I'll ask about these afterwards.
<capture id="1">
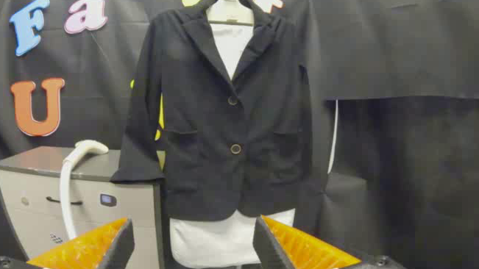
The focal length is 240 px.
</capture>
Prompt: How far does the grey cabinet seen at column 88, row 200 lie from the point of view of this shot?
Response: Roughly 19.5 inches

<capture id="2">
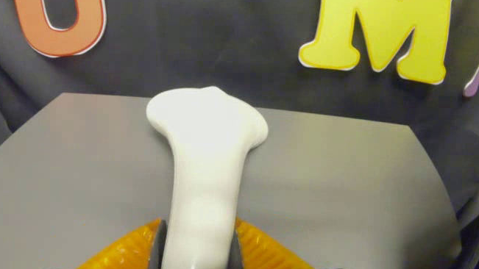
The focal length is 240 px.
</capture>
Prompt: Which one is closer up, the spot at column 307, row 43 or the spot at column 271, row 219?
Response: The spot at column 271, row 219

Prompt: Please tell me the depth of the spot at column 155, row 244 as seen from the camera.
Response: Roughly 4.0 inches

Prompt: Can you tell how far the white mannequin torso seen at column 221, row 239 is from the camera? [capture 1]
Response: Roughly 21.7 inches

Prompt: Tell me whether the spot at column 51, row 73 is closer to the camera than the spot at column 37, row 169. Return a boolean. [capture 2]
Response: False

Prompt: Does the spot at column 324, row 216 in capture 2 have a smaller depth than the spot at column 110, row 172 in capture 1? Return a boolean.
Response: True

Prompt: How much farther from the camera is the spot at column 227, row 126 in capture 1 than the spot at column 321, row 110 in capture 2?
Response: 3.2 inches

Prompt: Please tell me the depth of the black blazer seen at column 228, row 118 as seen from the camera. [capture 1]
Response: Roughly 21.7 inches

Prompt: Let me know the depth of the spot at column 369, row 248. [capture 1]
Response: Roughly 33.9 inches

